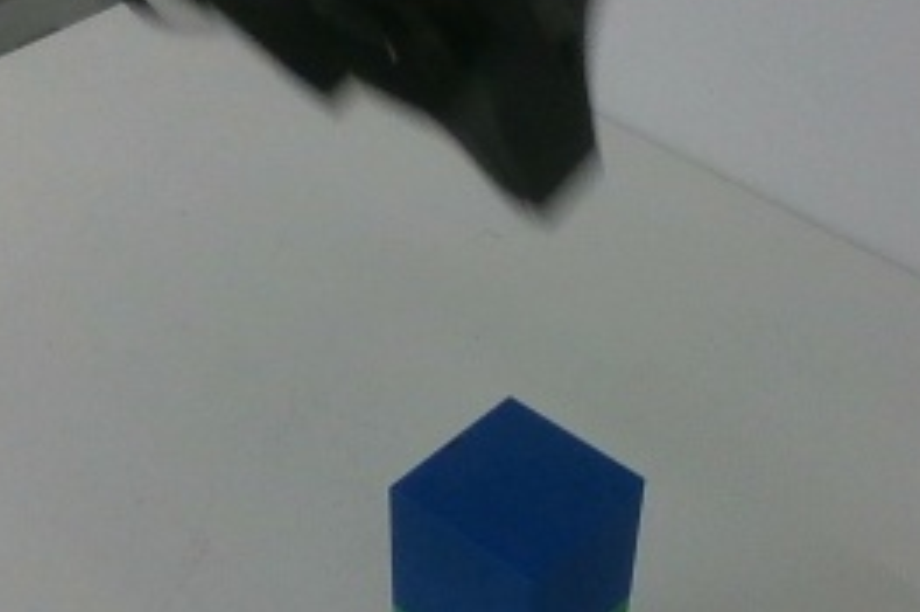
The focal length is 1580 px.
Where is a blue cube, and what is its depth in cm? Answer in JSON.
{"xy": [512, 508], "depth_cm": 42.5}
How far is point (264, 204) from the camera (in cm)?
76.1
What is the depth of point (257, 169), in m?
0.783
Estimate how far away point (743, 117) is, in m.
0.771
